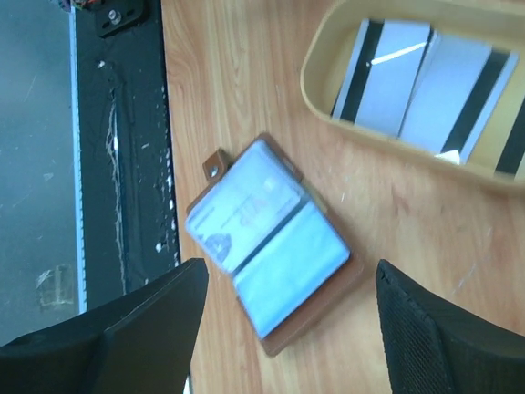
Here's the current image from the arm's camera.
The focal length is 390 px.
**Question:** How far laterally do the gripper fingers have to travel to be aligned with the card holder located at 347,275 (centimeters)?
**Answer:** 3.6 centimeters right

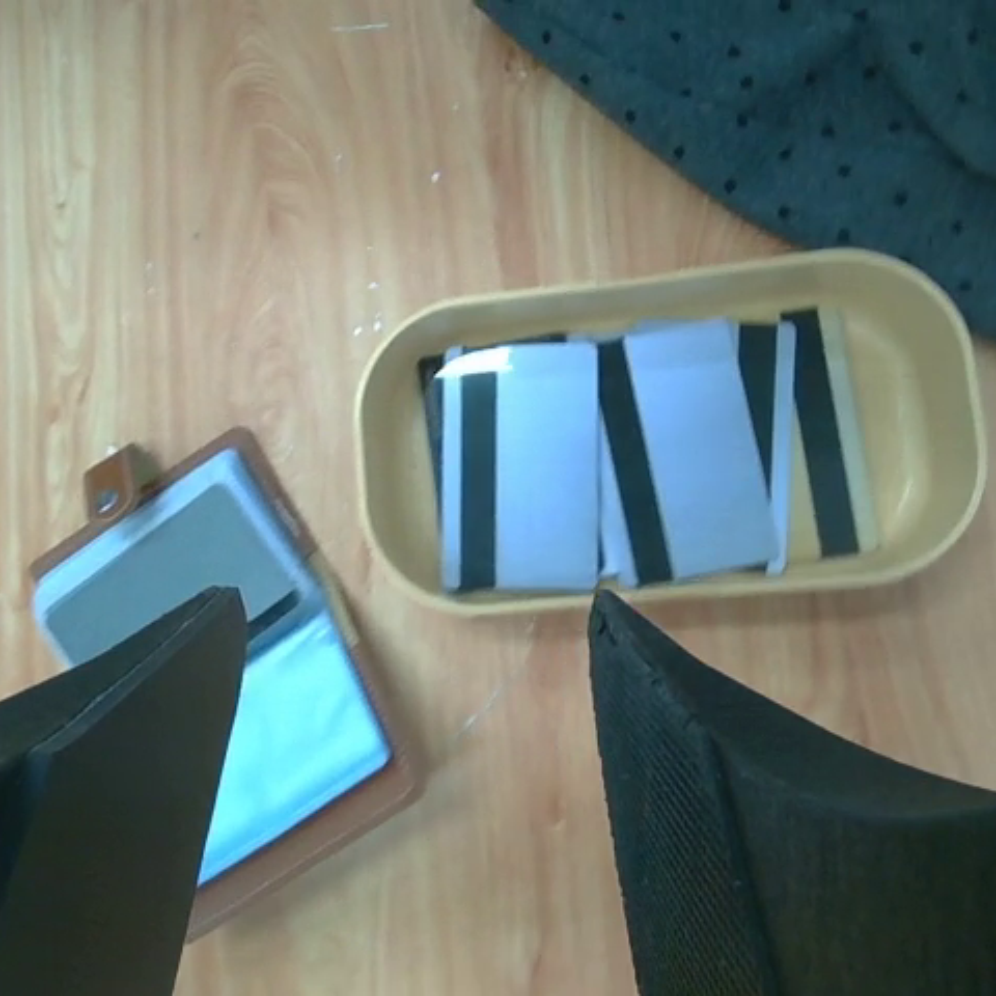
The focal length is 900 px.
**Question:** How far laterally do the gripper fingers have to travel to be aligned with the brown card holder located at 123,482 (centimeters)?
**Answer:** 11.2 centimeters left

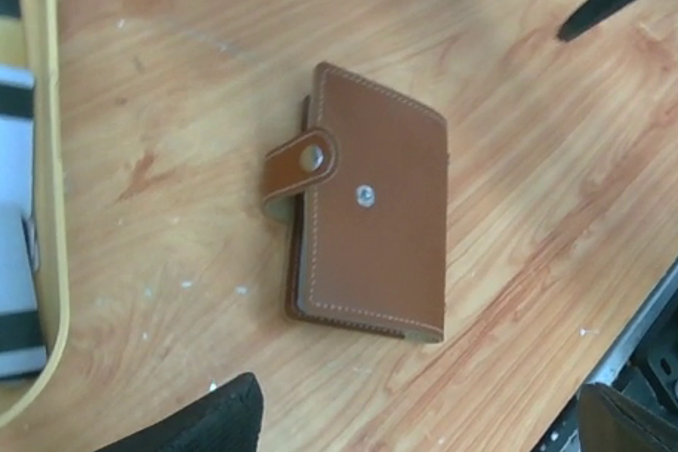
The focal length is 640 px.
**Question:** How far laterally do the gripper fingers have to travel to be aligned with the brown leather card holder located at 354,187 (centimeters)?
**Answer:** 2.9 centimeters left

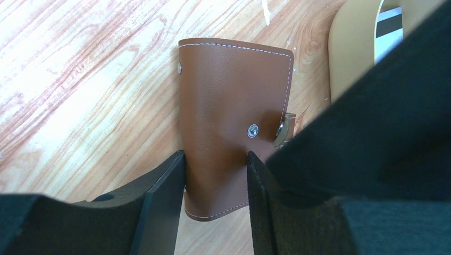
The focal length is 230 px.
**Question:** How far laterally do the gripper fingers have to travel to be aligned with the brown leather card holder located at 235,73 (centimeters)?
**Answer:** 1.3 centimeters right

